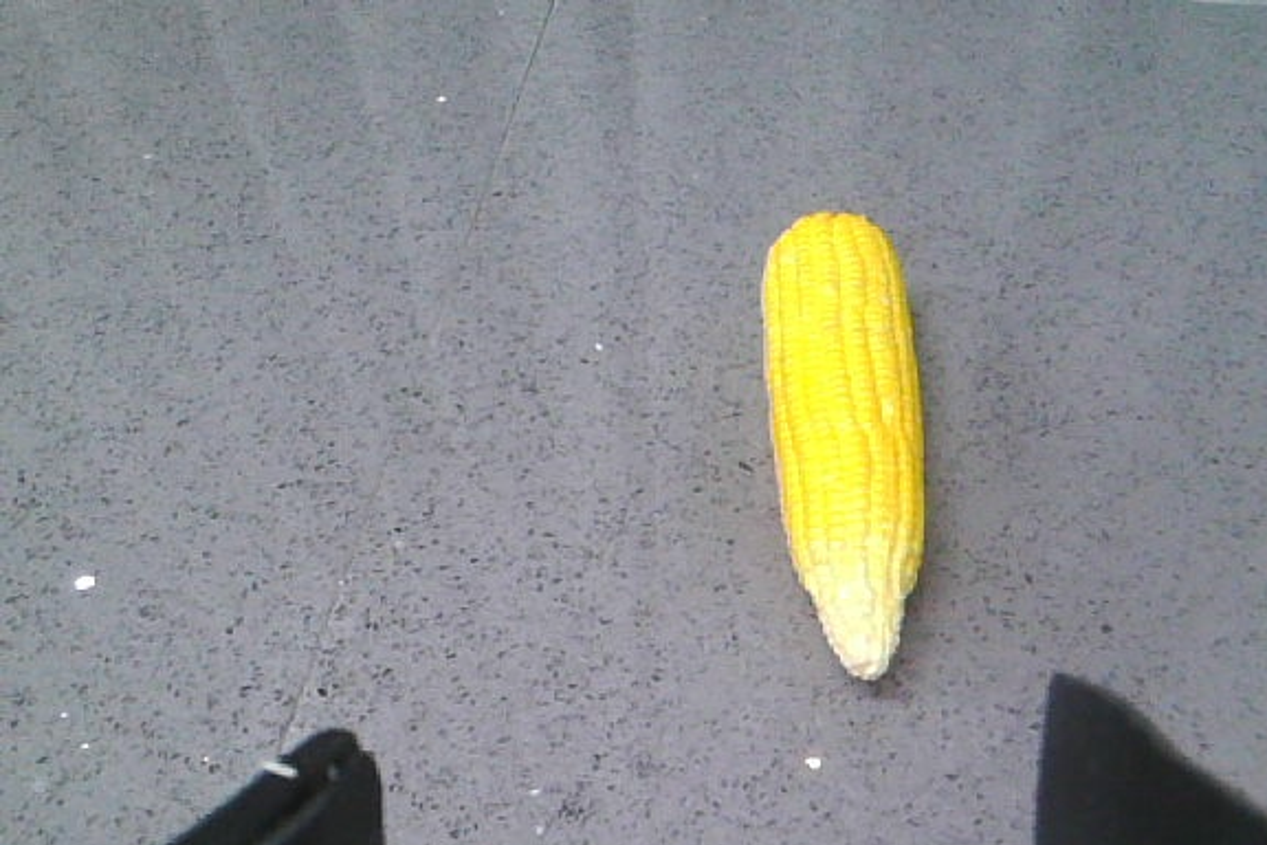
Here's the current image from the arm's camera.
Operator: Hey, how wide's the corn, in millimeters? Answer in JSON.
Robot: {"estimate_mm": 45}
